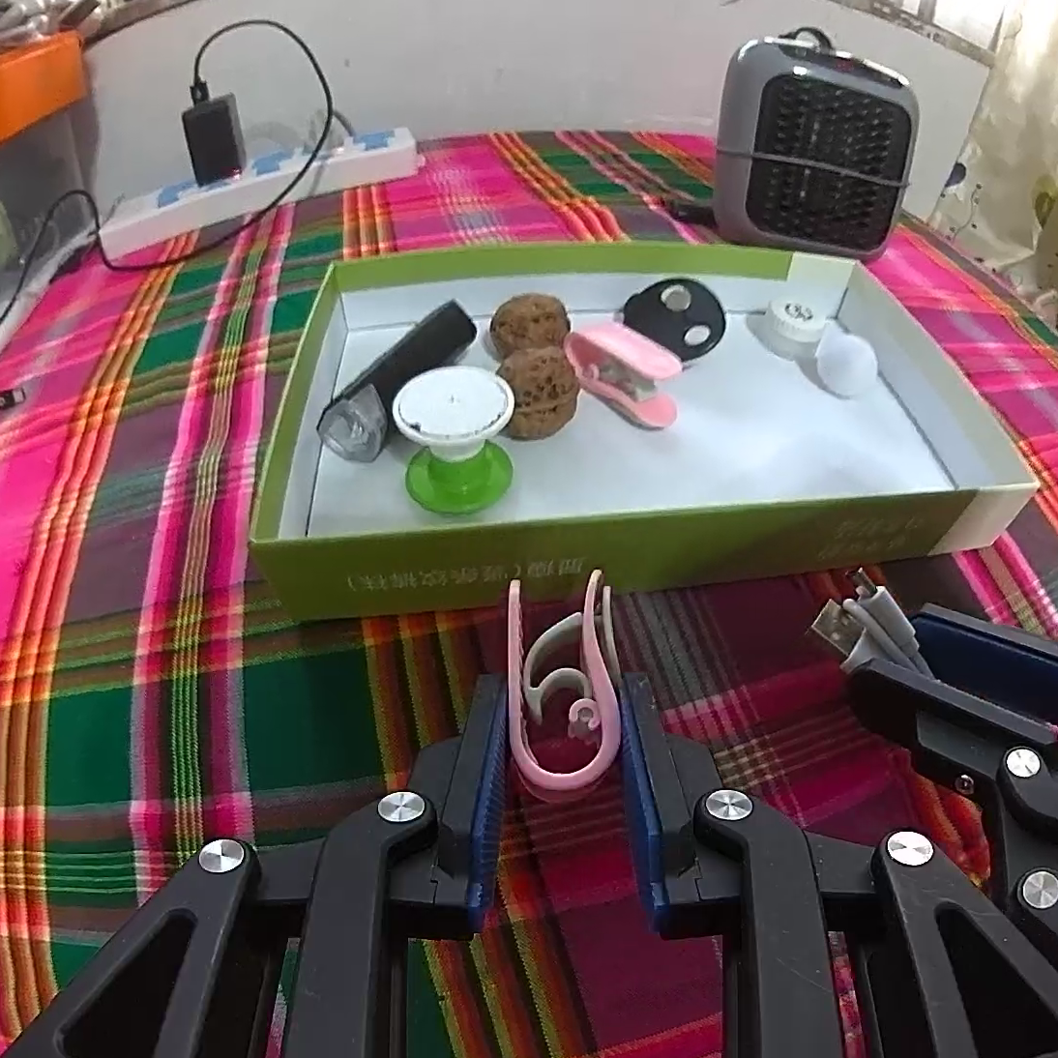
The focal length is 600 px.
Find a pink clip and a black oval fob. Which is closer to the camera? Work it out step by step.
Pink clip: pixel (617, 364), depth ≈ 19.8 cm
Black oval fob: pixel (682, 316), depth ≈ 21.9 cm
Depths: 19.8 < 21.9
Closer: pink clip
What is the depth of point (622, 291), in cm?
24.1
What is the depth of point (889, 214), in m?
0.273
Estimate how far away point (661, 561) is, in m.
0.152
